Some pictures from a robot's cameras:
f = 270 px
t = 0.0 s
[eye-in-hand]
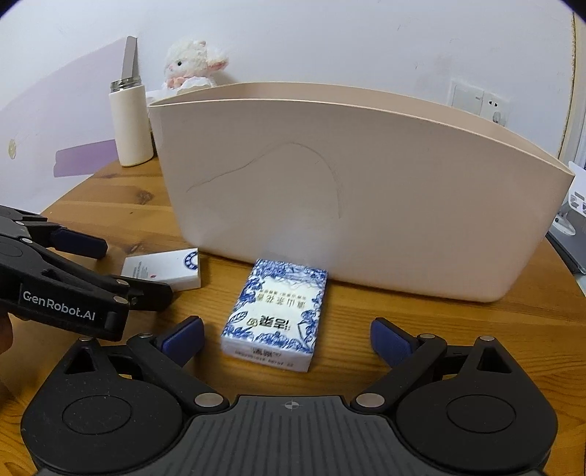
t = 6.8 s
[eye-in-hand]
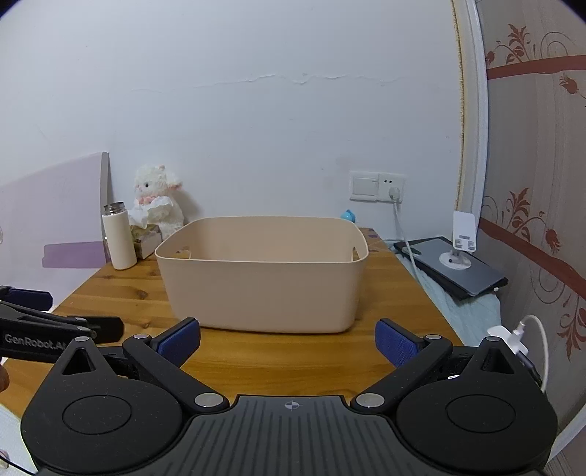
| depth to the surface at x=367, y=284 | 505 mm |
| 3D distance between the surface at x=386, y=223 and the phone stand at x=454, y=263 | 263 mm |
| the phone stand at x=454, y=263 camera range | 653 mm |
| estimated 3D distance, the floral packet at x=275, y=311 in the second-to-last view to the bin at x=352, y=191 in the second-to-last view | 72 mm |
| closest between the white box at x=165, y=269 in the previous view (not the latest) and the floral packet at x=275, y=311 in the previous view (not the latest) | the floral packet |
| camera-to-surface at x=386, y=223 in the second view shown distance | 836 mm |
